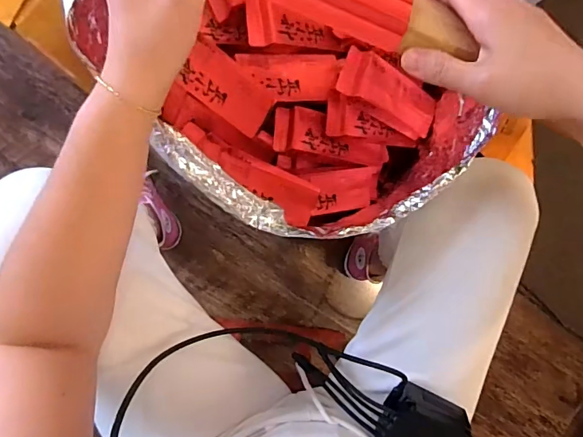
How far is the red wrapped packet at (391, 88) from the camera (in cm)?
52.5
